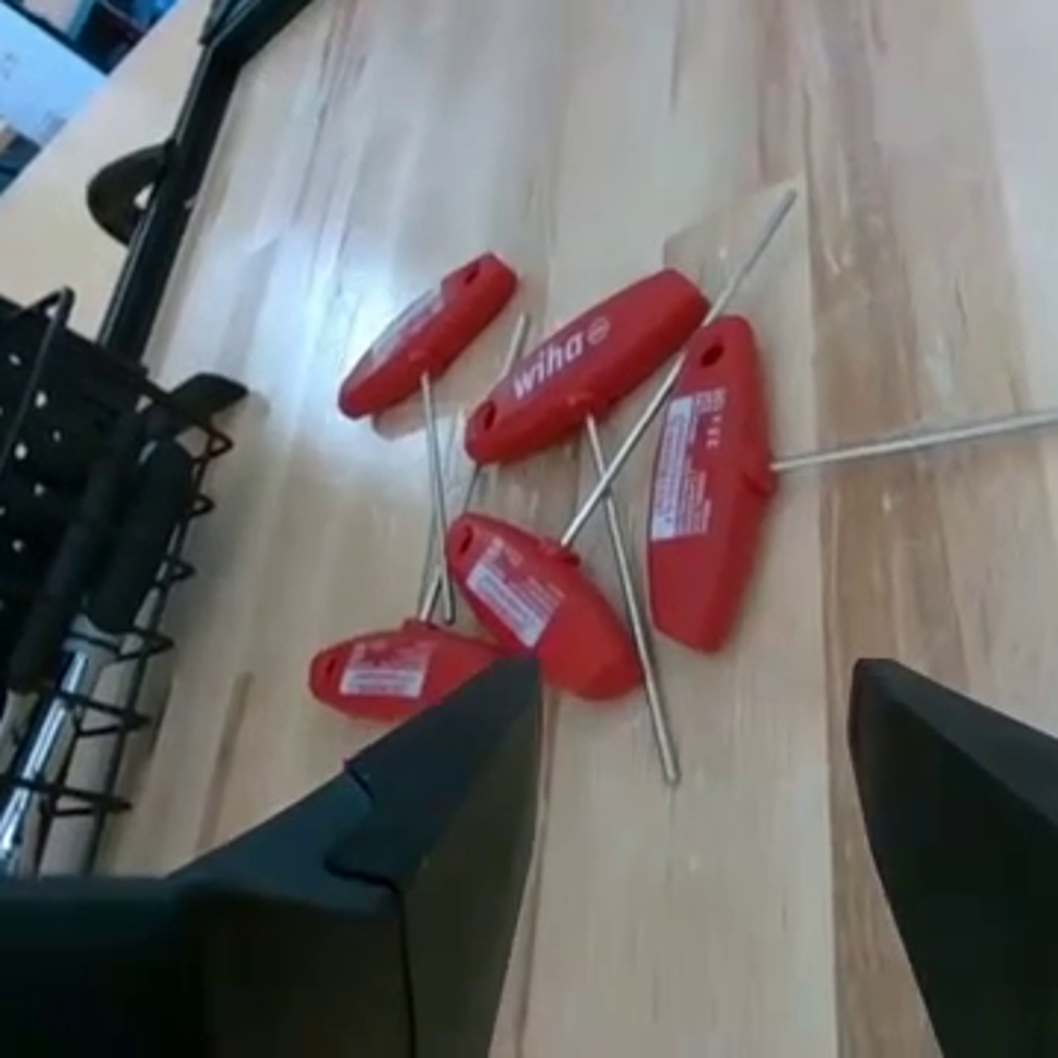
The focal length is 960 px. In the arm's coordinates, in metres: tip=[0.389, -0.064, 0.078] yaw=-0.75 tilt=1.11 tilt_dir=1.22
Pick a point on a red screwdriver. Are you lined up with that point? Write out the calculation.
Red screwdriver: pixel (712, 480)
Where the gripper would land if lowered vertically: (944, 852)
Gap right in the picture ≈ -0.026 m
Gap up in the picture ≈ 0.077 m
Picture right, in the arm's axes = (cos(yaw), sin(yaw)) = (cos(-0.75), sin(-0.75)) = (0.732, -0.682)
Picture up, in the arm's axes = (-sin(yaw), cos(yaw)) = (0.682, 0.732)
Move = gap right * picture right + gap up * picture up = -0.026 * (0.732, -0.682) + 0.077 * (0.682, 0.732) = (0.033, 0.074) m
New position = tip + move = (0.389, -0.064) + (0.033, 0.074) = (0.422, 0.010) m
Length of the move = sqrt(0.033^2 + 0.074^2) = 0.081 m
Lined up (within 0.02 m)? 0.081 >= 0.02, so no
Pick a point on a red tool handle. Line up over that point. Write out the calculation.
Red tool handle: pixel (445, 318)
Where the gripper would land if lowered vertically: (944, 852)
Gap right in the picture ≈ -0.113 m
Gap up in the picture ≈ 0.182 m
Picture right, in the arm's axes = (cos(yaw), sin(yaw)) = (cos(-0.75), sin(-0.75)) = (0.732, -0.682)
Picture up, in the arm's axes = (-sin(yaw), cos(yaw)) = (0.682, 0.732)
Move = gap right * picture right + gap up * picture up = -0.113 * (0.732, -0.682) + 0.182 * (0.682, 0.732) = (0.041, 0.210) m
New position = tip + move = (0.389, -0.064) + (0.041, 0.210) = (0.430, 0.146) m
Length of the move = sqrt(0.041^2 + 0.210^2) = 0.214 m
Already lined up (within 0.02 m)? 0.214 >= 0.02, so no
